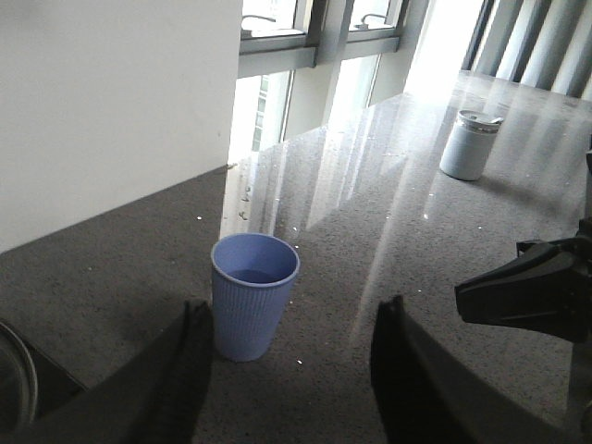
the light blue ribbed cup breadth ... 7 cm
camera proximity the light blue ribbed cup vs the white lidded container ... the light blue ribbed cup
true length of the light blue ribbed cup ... 12 cm
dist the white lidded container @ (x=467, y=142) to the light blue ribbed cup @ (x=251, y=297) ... 70 cm
